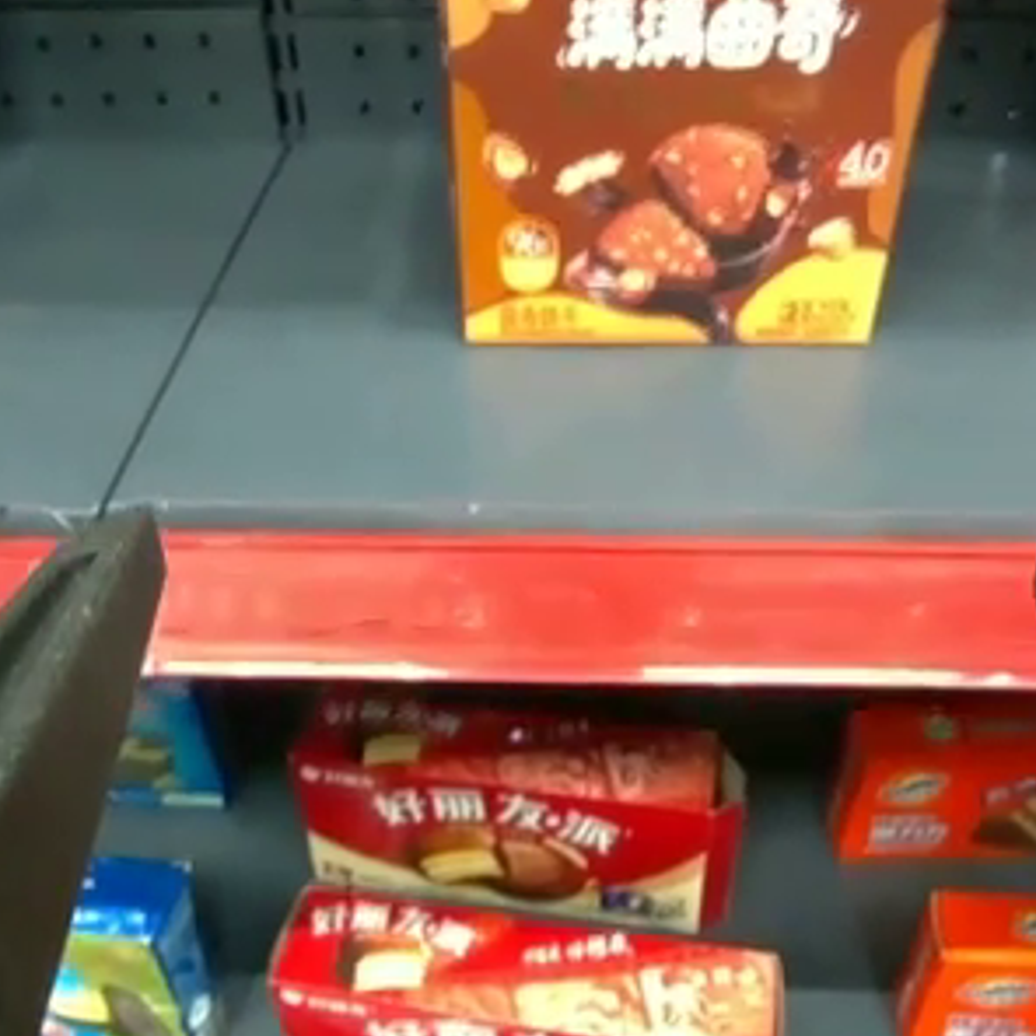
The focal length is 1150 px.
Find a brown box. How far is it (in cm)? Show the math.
Location: (684, 92)
Edges: (453, 148), (908, 148)
Size in pixels = 908 - 453 = 455 px
True size ≈ 13.6 cm
Distance = focal length * true size / size in pixels = 1150 * 13.6 / 455 = 34.4 cm
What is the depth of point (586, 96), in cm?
33.2
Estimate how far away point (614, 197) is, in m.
0.353
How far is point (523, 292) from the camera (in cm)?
37.5
